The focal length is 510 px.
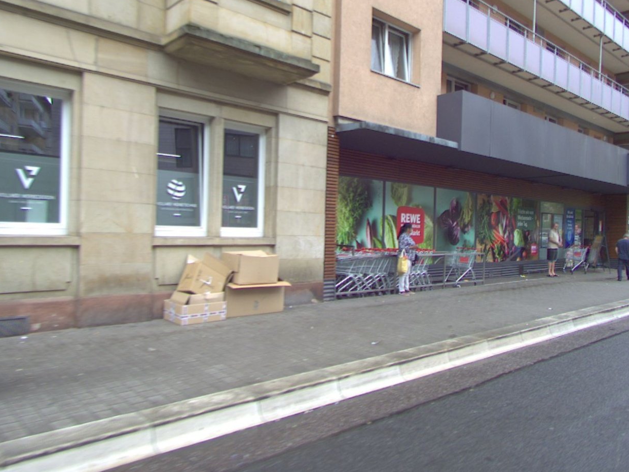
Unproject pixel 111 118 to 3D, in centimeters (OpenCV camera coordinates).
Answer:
(-279, -156, 686)

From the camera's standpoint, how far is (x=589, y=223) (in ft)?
77.9

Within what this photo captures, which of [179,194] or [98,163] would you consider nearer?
[98,163]

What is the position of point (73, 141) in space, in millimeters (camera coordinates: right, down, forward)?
(-3192, -1209, 6592)

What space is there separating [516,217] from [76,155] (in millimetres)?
14439

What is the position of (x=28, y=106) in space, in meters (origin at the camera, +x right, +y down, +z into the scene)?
(-6.12, -2.67, 10.57)

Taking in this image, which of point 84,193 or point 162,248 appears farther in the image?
point 162,248

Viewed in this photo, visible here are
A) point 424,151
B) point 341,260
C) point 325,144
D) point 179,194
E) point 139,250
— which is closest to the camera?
point 139,250

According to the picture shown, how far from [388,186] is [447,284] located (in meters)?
3.12

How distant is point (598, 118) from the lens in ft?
70.9

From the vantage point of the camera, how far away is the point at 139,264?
7.18 metres

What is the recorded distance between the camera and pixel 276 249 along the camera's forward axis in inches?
353

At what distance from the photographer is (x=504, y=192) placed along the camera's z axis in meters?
16.6

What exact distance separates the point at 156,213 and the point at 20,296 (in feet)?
6.89

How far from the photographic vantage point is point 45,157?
660 cm

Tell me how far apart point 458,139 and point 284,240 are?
499cm

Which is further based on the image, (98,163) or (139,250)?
(139,250)

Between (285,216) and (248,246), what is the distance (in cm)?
90

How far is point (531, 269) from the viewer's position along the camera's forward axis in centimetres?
1809

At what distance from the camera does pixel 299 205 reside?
30.5 ft

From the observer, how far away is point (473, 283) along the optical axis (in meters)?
14.6

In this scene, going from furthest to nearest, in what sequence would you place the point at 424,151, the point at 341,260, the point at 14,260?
the point at 424,151
the point at 341,260
the point at 14,260

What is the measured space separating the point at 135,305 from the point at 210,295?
42.3 inches
